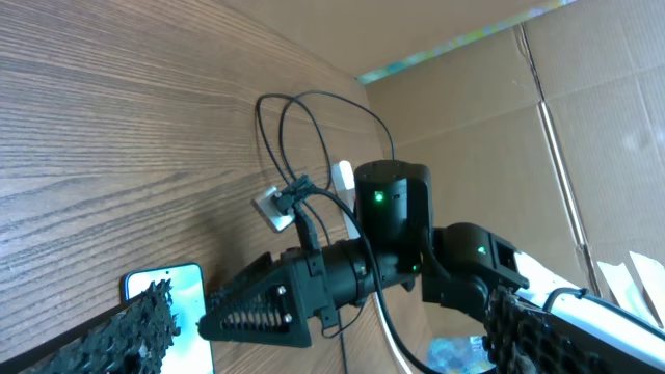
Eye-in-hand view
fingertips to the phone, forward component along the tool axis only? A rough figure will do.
13 cm
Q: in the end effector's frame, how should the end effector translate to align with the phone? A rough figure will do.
left: 13 cm, then down: 19 cm
